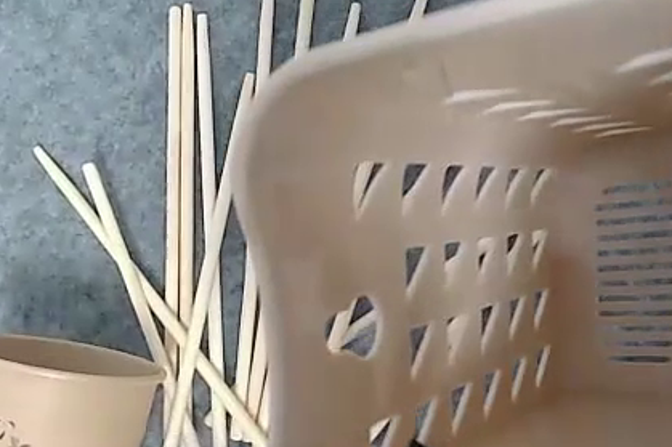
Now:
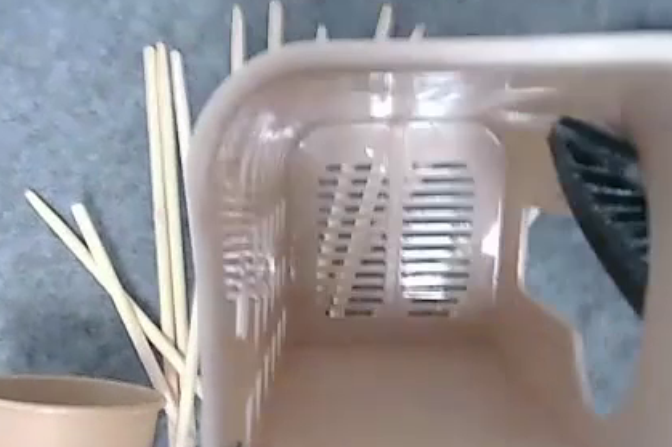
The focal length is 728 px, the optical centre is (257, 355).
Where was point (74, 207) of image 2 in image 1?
[85, 166]
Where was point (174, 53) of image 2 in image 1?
[200, 16]
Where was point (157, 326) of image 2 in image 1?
[161, 296]
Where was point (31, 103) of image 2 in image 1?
[47, 54]
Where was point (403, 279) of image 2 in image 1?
moved
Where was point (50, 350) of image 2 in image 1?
[49, 311]
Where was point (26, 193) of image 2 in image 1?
[34, 147]
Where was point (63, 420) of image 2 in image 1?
[61, 386]
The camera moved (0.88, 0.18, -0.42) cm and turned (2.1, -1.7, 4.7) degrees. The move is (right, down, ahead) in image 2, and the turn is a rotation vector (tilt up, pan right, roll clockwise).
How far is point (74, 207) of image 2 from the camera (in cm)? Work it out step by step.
Match in image 1: (85, 166)
Lens distortion: small
With the camera's turn undone = (85, 166) rotated by (-2.1, 1.7, -4.7) degrees = (95, 209)
Shift in x = 95 - 74 = 21 px
Pixels from centre = 95 - 257 = -162 px
Depth = (focal length * move right - pixels from centre * move ahead) / shift = (728 * 0.88 - (-162) * (-0.42)) / 21 = (640.64 - 68.04) / 21 = 572.6 / 21 = 27.3 cm
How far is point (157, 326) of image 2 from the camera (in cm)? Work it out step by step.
Match in image 1: (161, 296)
Lens distortion: small
With the camera's turn undone = (161, 296) rotated by (-2.1, 1.7, -4.7) degrees = (180, 330)
Shift in x = 180 - 157 = 23 px
Pixels from centre = 180 - 257 = -77 px
Depth = (focal length * move right - pixels from centre * move ahead) / shift = (728 * 0.88 - (-77) * (-0.42)) / 23 = (640.64 - 32.34) / 23 = 608.3 / 23 = 26.4 cm
